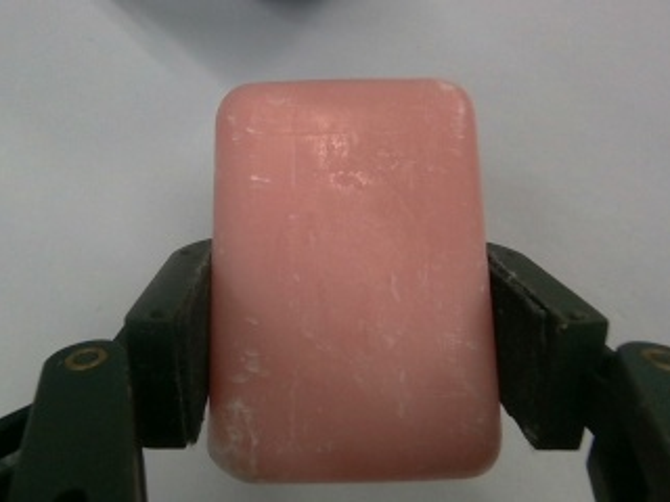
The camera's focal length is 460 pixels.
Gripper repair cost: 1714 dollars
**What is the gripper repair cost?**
The gripper repair cost is 1714 dollars.

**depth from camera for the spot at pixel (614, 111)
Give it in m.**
0.164

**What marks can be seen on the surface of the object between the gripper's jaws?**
It has pale scuffs and scratches on its surface.

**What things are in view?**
A pink rounded block, dark gripper jaws, a pale surface

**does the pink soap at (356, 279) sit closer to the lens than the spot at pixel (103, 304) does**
Yep

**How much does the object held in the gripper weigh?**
The photo can't show how much it weighs, so I can't tell.

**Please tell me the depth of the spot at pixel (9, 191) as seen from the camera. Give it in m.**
0.147

